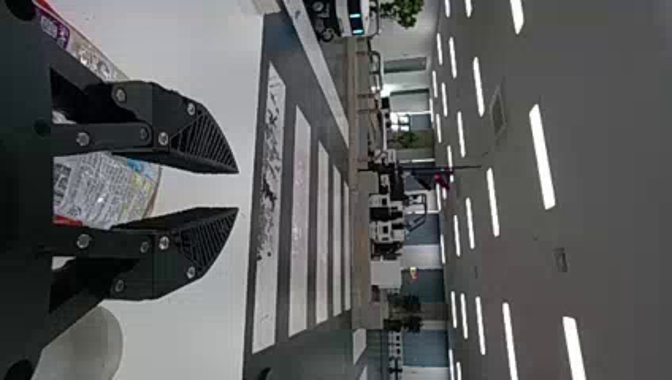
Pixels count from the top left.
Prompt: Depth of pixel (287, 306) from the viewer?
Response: 119.2 in.

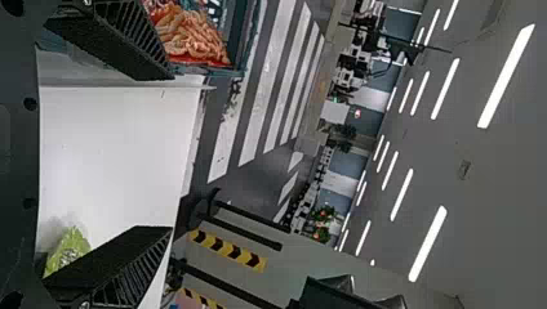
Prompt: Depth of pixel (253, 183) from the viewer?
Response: 172.5 in.

